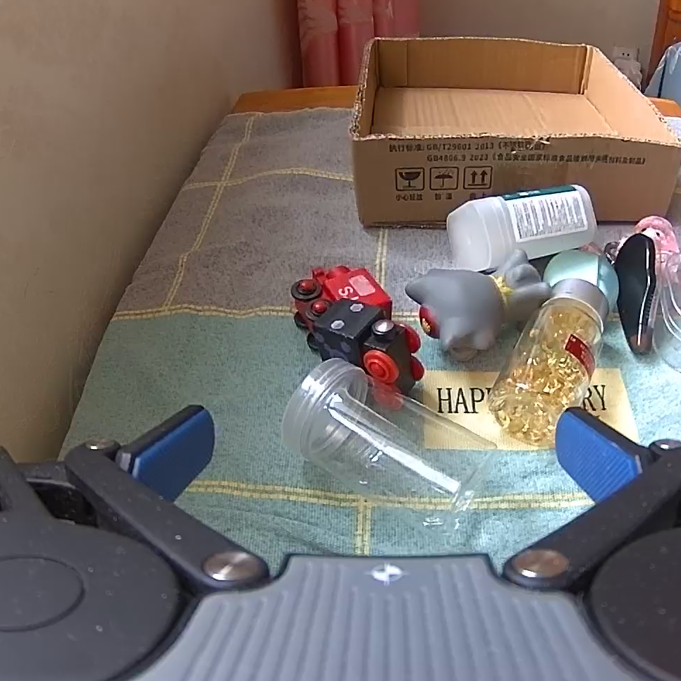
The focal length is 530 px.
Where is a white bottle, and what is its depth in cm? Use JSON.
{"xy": [542, 222], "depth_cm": 31.4}
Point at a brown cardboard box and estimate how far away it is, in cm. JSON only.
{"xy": [452, 120], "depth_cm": 49.4}
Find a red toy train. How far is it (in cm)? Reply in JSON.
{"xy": [342, 311], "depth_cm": 27.6}
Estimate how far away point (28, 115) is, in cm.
25.2
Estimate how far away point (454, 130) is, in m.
0.48
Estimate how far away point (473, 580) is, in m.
0.06
